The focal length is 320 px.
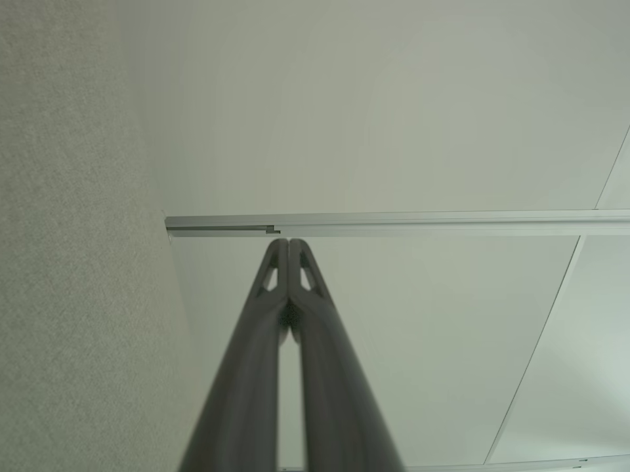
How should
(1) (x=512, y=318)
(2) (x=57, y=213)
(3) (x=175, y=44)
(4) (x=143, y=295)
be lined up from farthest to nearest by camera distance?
(1) (x=512, y=318), (3) (x=175, y=44), (4) (x=143, y=295), (2) (x=57, y=213)

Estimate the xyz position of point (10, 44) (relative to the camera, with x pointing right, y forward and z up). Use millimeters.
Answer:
(-172, 161, 109)

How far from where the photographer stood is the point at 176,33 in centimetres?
50.1

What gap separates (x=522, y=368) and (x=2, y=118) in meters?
1.07

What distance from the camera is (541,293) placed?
29.69 inches

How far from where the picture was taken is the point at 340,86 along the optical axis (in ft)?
1.74

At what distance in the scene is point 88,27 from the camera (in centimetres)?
23.6

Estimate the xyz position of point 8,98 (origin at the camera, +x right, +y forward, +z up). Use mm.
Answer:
(-170, 161, 77)

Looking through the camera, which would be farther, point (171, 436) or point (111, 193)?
point (171, 436)

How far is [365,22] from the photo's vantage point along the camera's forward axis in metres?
0.49

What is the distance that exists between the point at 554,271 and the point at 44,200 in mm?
890

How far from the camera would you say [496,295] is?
0.75m

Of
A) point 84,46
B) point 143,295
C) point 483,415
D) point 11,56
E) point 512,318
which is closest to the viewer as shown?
point 11,56

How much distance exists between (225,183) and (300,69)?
0.25 meters

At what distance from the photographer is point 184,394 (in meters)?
0.41

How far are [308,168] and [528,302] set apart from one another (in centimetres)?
59.8

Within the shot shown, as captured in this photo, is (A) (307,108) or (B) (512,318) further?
(B) (512,318)

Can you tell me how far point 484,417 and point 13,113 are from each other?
3.788 ft

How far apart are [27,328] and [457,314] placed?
78.5cm

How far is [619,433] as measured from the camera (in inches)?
36.90

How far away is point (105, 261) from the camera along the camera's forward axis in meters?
0.25

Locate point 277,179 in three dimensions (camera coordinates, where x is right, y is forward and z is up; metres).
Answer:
(-0.072, 0.612, 0.108)

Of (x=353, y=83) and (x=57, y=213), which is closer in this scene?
(x=57, y=213)
